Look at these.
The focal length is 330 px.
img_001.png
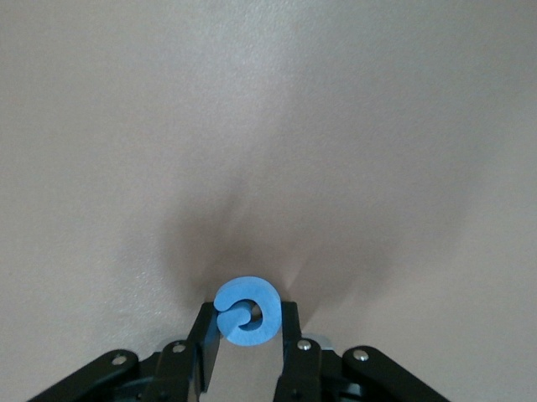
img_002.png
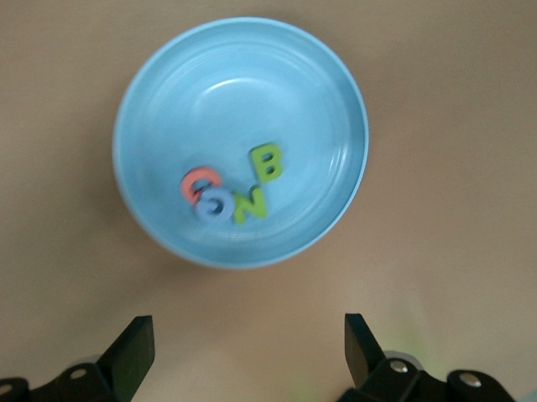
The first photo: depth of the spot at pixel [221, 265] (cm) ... 15.6
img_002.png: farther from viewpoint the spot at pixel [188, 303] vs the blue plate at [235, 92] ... spot at pixel [188, 303]
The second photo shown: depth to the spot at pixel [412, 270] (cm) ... 37.9
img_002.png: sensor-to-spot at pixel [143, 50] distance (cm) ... 22.7
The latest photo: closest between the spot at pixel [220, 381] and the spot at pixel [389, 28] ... spot at pixel [389, 28]
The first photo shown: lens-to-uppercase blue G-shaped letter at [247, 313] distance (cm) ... 14.8
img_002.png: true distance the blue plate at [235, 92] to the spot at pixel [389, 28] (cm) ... 13.6
